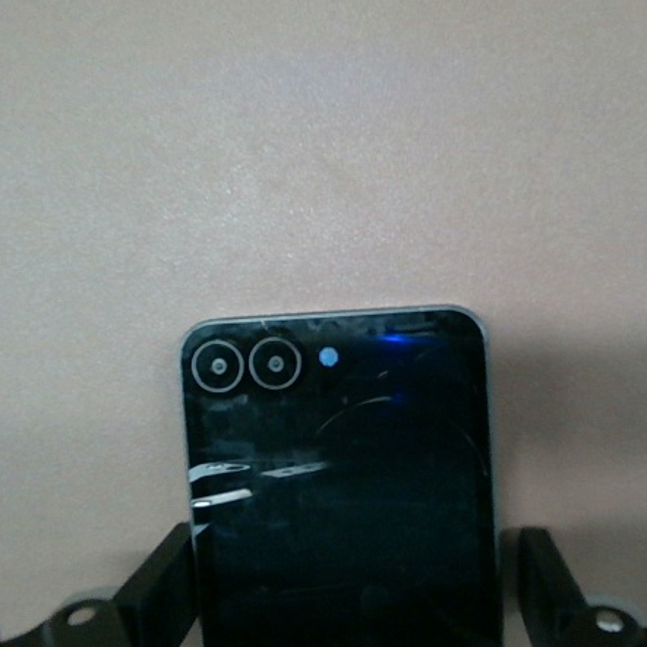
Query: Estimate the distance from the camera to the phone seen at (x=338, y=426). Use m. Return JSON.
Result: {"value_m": 0.128}
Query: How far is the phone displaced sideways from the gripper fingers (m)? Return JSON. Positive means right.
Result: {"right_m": -0.004}
